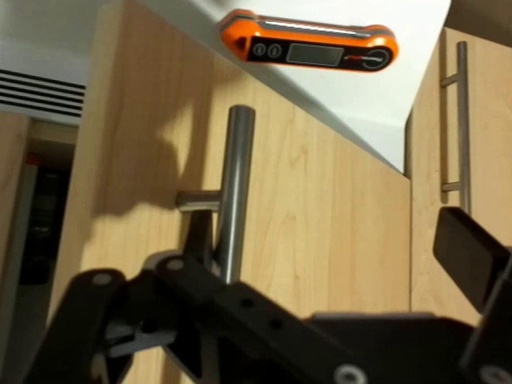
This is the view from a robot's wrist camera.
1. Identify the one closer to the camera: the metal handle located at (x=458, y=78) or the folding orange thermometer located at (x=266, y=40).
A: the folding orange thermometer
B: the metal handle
A
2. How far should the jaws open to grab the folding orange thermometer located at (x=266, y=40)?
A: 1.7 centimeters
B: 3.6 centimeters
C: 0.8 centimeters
B
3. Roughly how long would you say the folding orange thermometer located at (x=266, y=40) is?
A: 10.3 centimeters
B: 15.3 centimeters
B
